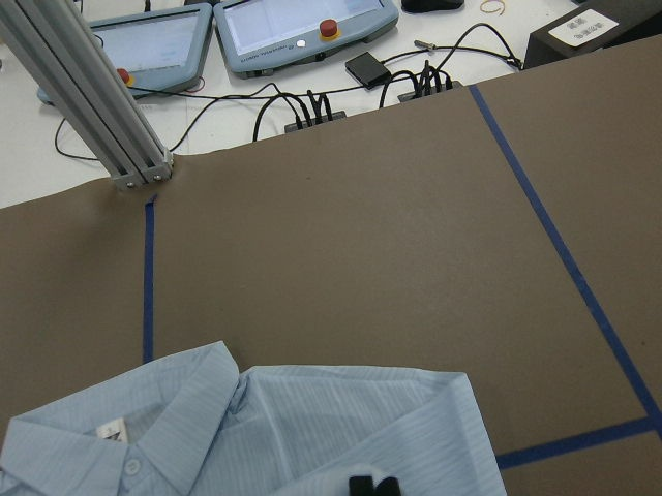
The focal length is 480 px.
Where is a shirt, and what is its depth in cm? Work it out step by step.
Position in the image: (288, 429)
Edges: (11, 419), (481, 419)
Apparent size = 481 - 11 = 470 px
True size: about 41.2 cm
Depth = focal length * true size / apparent size = 480 * 41.2 / 470 = 42.1 cm
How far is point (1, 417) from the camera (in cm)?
44.0
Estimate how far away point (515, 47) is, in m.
0.76
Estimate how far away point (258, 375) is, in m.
0.42
